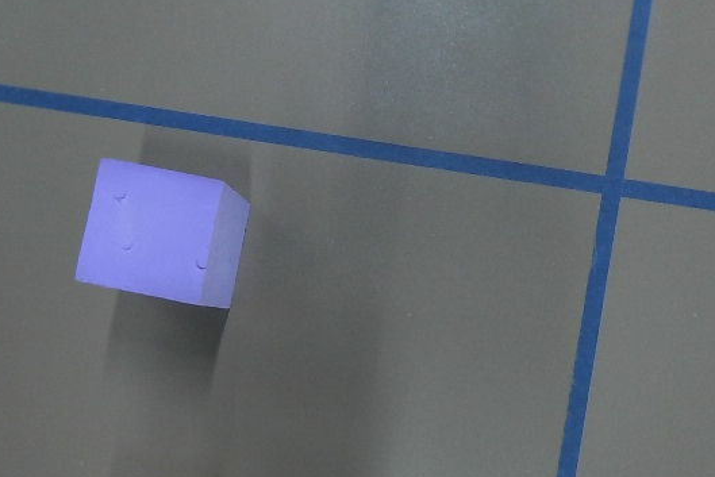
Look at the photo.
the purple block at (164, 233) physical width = 7.6 centimetres
